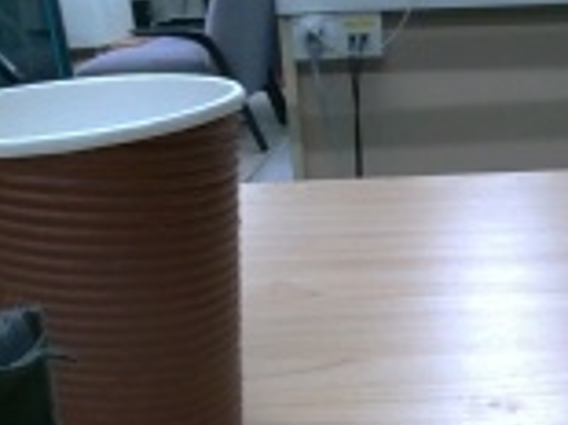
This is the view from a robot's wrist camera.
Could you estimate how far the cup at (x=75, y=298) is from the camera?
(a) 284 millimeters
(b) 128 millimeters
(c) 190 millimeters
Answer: c
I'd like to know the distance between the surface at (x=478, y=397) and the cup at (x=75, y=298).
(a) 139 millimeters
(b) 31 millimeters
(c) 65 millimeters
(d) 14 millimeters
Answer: a
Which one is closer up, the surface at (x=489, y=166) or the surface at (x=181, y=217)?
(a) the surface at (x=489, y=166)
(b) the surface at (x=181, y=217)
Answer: b
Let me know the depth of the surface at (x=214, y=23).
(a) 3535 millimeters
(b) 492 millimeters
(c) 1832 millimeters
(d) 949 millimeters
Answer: a
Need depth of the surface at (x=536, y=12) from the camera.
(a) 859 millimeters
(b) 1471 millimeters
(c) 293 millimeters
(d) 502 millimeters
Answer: b
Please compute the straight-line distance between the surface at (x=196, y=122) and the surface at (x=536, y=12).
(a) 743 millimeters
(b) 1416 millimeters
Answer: b
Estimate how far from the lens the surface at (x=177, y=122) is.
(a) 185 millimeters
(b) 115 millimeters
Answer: a
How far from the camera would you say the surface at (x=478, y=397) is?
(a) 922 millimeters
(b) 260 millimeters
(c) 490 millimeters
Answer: b
